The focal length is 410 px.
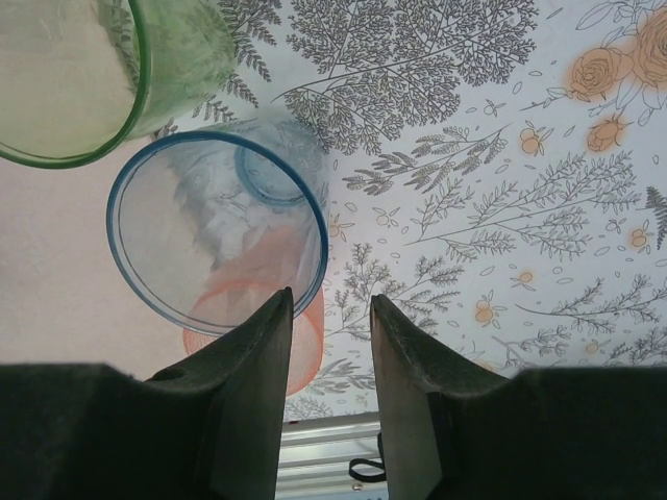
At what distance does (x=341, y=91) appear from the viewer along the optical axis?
0.842 ft

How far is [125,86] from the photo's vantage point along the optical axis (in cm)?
25.9

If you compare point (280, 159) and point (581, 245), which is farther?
point (581, 245)

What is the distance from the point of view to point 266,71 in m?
0.25

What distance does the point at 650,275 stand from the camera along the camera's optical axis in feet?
0.97

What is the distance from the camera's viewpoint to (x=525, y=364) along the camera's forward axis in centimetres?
33.5

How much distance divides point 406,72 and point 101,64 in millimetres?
191

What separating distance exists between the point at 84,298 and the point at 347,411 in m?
0.24

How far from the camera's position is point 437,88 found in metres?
0.25

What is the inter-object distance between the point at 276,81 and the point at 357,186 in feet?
0.28

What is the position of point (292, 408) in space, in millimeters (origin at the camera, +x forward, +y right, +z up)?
(371, -39, -146)

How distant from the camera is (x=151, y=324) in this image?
33.6 centimetres

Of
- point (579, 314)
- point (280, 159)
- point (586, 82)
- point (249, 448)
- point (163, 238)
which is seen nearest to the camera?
point (249, 448)

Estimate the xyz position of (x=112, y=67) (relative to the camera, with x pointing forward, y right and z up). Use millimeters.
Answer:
(255, -140, 114)

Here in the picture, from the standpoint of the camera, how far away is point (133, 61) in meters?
0.25

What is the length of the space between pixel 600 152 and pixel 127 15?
1.012ft

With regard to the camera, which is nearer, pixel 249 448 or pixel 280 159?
pixel 249 448

